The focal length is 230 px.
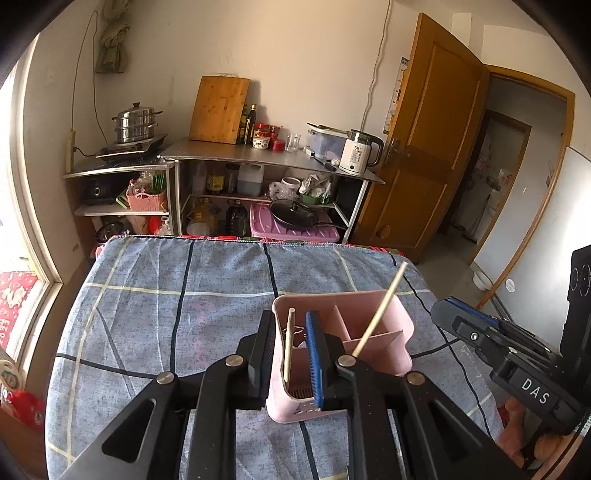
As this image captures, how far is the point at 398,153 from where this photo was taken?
3.894 ft

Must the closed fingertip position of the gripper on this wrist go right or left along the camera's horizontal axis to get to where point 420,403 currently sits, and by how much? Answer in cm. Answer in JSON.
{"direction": "right", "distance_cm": 4.1}

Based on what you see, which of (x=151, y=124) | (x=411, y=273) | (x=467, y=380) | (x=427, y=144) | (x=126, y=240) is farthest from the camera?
(x=427, y=144)

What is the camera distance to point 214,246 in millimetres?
464

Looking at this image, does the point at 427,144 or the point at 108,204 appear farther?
the point at 427,144

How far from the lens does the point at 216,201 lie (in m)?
1.473

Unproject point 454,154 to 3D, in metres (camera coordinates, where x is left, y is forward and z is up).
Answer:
(-1.189, 1.225, 0.763)

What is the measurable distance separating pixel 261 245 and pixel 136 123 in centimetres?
106.1

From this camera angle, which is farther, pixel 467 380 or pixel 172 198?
pixel 172 198

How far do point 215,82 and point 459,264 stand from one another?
3020 millimetres

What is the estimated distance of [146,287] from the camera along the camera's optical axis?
1.121 ft

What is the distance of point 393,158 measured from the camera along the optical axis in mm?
1206

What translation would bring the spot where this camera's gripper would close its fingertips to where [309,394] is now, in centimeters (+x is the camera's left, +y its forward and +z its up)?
(-2.2, 13.0, -14.4)

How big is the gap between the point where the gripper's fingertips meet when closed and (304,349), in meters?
0.084

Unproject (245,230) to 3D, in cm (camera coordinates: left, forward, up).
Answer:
(32.5, 154.9, 19.7)

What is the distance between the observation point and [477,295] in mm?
1813

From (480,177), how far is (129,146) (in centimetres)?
405.9

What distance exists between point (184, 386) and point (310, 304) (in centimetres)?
17.3

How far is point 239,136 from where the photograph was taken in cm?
125.0

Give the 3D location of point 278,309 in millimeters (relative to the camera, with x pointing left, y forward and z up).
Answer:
(13, 212, -49)

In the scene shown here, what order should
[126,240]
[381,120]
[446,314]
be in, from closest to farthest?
[446,314]
[126,240]
[381,120]

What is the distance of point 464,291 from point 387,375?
248.1 cm

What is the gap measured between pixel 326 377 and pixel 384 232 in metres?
1.675

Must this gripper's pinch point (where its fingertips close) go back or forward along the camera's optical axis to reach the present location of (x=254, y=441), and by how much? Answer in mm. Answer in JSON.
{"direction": "forward", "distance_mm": 72}

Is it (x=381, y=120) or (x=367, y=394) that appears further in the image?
(x=381, y=120)

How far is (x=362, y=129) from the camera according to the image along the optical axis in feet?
4.591

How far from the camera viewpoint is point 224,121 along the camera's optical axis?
1.156 m
